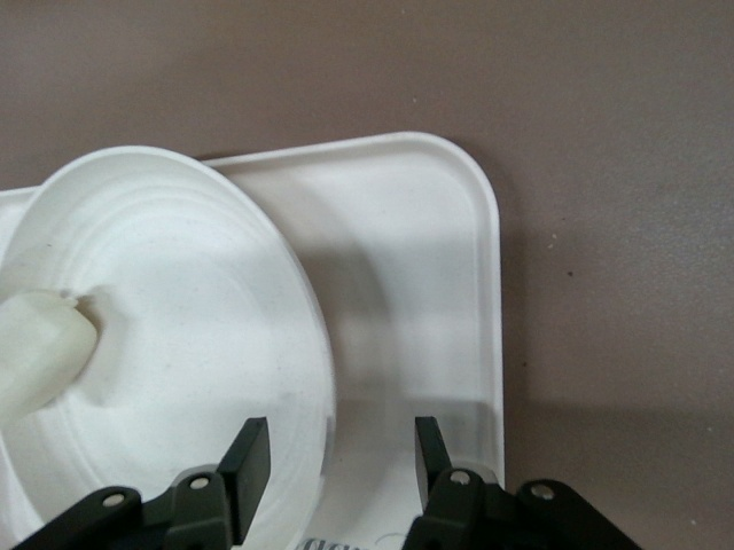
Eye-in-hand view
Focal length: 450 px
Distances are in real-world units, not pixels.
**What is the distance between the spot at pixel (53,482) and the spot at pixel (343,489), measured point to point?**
17cm

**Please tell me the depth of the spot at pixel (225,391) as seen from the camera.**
21cm

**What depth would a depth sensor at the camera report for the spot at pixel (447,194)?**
16cm

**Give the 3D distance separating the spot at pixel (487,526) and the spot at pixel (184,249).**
17cm

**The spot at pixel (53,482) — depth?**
24cm

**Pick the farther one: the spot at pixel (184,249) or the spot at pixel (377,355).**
the spot at pixel (184,249)

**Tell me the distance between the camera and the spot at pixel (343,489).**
19cm

